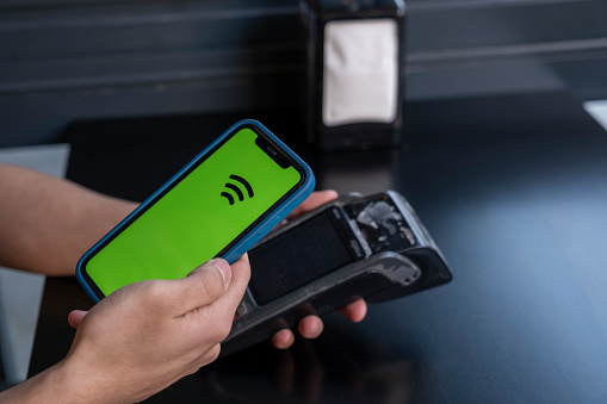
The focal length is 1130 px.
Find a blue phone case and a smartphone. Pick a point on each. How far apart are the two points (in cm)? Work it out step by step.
Blue phone case: pixel (253, 231), depth ≈ 64.4 cm
Smartphone: pixel (203, 211), depth ≈ 66.8 cm
Gap in the image plane ≈ 3.3 cm
Depth gap = 66.8 - 64.4 = 2.4 cm
Straight-line distance = sqrt(gap in the image plane^2 + depth gap^2) = sqrt(3.3^2 + 2.4^2) = 4.1 cm
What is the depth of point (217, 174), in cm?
67.3
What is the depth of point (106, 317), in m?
0.590
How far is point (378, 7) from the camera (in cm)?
83.0
